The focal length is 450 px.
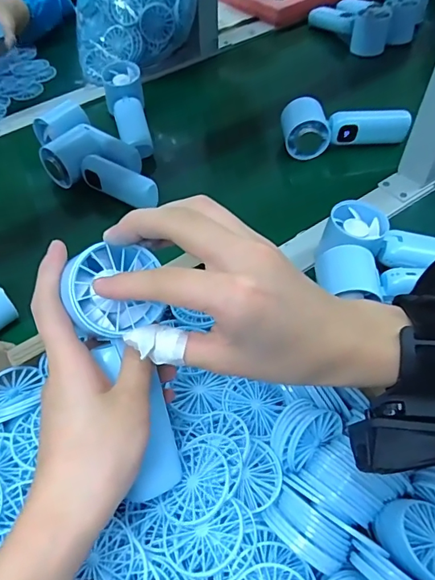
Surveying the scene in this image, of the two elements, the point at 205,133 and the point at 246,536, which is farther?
the point at 205,133

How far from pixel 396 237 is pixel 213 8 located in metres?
0.494

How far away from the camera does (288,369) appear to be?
0.229 meters

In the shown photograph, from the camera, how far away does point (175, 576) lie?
25.0cm

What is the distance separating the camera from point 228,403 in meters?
0.325

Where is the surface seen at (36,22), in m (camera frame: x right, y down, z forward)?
(-0.299, -0.439, 0.755)

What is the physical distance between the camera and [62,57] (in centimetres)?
80.8

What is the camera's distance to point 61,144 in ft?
1.748

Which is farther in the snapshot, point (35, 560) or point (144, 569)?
point (144, 569)

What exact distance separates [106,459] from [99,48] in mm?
672

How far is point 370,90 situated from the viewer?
783mm

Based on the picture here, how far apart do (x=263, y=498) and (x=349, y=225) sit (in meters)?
0.263

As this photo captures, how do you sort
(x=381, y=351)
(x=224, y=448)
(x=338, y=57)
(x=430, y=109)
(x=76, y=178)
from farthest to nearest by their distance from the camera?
1. (x=338, y=57)
2. (x=76, y=178)
3. (x=430, y=109)
4. (x=224, y=448)
5. (x=381, y=351)

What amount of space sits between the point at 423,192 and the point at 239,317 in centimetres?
38.7

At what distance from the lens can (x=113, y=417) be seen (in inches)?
8.62

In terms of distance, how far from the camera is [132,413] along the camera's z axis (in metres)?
0.229

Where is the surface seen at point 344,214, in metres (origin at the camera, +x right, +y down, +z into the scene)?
(0.121, -0.071, 0.439)

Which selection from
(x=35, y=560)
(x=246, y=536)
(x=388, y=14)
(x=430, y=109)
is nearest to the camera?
(x=35, y=560)

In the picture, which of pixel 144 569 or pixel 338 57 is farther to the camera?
pixel 338 57

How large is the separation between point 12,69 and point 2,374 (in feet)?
1.999

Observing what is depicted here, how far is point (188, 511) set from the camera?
0.271 meters

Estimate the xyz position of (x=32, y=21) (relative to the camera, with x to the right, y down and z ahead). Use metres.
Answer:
(-0.304, -0.438, 0.751)

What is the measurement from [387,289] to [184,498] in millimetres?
249
